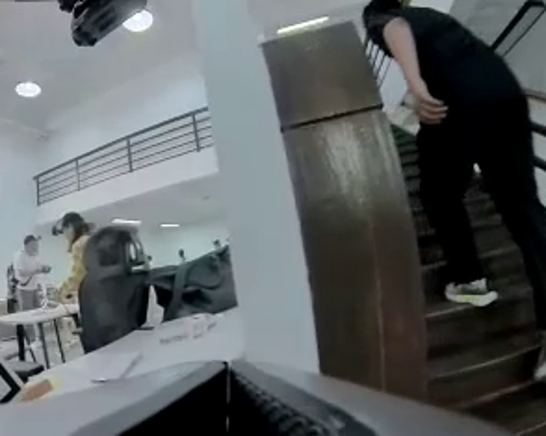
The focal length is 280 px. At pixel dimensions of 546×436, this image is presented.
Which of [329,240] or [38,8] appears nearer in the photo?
[329,240]

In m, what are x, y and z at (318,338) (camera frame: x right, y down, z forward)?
(0.064, 0.161, 0.361)

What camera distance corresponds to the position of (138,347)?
72.1 cm

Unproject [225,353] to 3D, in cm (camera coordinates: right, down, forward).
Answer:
(-10.9, 33.3, 63.8)

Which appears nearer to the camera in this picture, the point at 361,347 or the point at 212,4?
the point at 361,347

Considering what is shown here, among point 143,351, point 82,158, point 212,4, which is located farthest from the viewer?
point 82,158

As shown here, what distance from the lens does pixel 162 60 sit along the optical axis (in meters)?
5.14

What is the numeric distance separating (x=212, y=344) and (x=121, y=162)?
5.24 meters

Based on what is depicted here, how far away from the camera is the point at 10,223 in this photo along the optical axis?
4258 mm

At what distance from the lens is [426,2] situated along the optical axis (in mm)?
1843

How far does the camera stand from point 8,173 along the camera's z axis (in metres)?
4.37

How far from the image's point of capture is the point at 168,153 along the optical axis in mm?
4822

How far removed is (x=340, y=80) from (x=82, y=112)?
22.214 ft

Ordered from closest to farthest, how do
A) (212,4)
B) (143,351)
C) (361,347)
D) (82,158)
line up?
(361,347) < (212,4) < (143,351) < (82,158)

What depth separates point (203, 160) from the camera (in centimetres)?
468.7

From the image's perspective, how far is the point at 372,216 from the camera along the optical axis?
0.36 metres

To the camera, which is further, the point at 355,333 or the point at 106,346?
the point at 106,346

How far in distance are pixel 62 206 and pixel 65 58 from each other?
308.9 centimetres

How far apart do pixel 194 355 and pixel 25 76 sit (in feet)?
21.28

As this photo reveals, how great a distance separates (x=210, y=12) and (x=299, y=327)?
52.5cm

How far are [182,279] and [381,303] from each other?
857 mm

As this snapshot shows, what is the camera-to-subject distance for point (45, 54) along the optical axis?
149.77 inches

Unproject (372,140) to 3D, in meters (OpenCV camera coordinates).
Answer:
(0.132, -0.102, 0.362)
